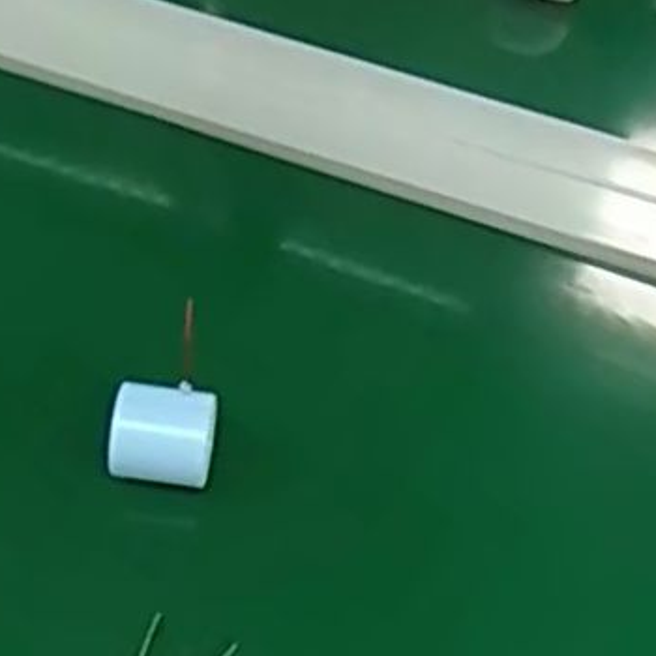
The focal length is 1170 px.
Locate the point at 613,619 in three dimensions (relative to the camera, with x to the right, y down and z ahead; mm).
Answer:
(162, 167, 677)

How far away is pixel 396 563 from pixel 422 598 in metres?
0.025

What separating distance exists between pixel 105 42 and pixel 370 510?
0.653 meters

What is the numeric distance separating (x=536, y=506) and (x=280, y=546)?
0.495 feet

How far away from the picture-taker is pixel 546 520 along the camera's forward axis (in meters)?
0.686

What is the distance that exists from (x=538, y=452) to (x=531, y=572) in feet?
0.229

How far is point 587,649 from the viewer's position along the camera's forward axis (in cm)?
67.2

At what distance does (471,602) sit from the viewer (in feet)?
2.203

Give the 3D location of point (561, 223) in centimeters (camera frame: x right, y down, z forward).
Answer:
(20.2, -9.0, 105.0)

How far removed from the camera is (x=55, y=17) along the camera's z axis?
1108 mm

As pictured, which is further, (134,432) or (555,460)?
(555,460)

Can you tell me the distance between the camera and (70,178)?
139.8 cm

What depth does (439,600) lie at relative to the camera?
67.0cm

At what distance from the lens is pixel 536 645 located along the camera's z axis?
2.201 feet

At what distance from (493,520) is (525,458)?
0.134ft

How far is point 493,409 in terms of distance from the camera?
0.699 meters

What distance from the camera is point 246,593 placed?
655 mm

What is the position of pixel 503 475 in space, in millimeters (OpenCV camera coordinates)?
(101, 86, 690)

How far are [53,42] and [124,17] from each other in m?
0.073
